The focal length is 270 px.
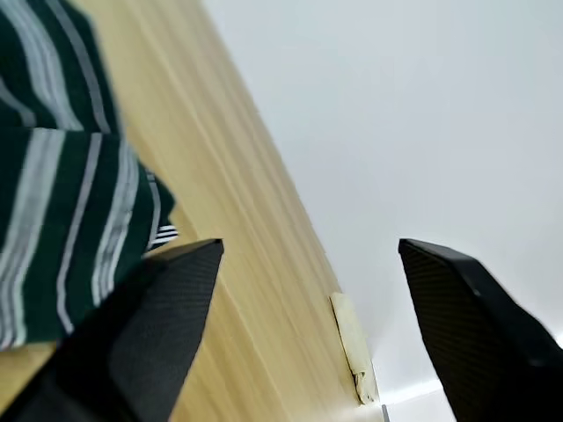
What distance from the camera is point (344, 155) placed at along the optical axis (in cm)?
61.9

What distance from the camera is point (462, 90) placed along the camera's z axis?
559 millimetres

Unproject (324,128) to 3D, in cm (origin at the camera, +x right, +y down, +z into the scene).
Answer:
(9.7, -22.2, 60.9)

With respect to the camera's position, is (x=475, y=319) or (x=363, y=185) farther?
(x=363, y=185)

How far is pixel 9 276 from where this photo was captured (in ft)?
0.327

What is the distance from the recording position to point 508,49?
53.2 cm

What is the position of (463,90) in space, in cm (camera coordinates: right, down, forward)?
(38.0, -28.5, 55.8)

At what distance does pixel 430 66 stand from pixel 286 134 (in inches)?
12.87

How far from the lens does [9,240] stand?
0.336 ft

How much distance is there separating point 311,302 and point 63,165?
412mm

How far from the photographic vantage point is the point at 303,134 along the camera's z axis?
61.8 cm

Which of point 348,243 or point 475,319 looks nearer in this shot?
point 475,319

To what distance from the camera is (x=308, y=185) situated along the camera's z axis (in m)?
0.648

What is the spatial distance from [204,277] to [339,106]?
0.598 metres

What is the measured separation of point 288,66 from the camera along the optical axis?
582 millimetres

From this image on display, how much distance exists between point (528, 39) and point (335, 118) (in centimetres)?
40.8

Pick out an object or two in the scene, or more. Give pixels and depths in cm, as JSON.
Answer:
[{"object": "T-shirt", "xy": [62, 176], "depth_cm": 12.1}, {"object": "pale wall", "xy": [395, 133], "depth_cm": 59.4}]

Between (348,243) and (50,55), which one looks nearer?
(50,55)
